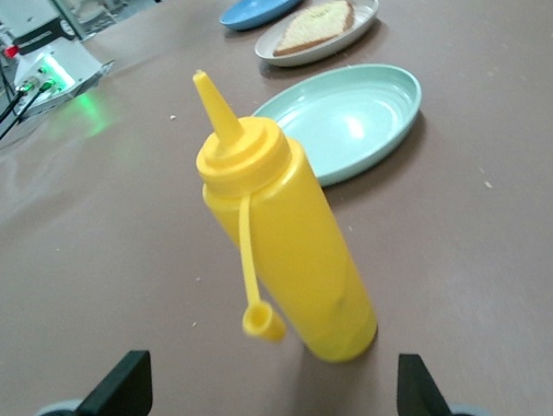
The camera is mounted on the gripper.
How far do I shift left or right to line up with the mint-green plate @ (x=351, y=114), in mm? Roughly is fine. Use a full sentence. Measured sideways from the fingers, the position of the mint-green plate is 61 millimetres right.
What lateral correction lines the TCP up with the yellow squeeze bottle, in mm? Roughly is fine. Use a full sentence. Measured left/right from the fingertips, the yellow squeeze bottle sits 6 millimetres left.
